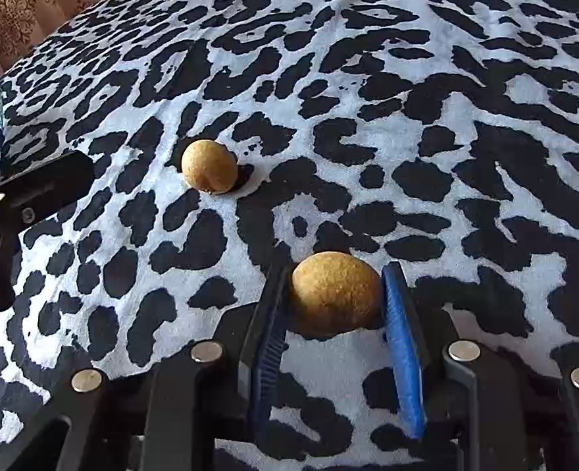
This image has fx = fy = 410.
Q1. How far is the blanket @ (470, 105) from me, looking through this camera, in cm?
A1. It's 18.6 centimeters away.

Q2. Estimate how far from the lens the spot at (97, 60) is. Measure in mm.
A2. About 348 millimeters.

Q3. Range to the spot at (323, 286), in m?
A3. The camera is 0.113 meters from the spot at (323, 286).

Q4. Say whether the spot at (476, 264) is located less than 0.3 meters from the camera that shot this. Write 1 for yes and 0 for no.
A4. 1

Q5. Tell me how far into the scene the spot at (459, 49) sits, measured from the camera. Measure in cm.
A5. I'd say 21.1 centimeters.

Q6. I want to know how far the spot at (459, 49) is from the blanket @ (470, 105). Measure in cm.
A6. Straight line: 5.2 centimeters.

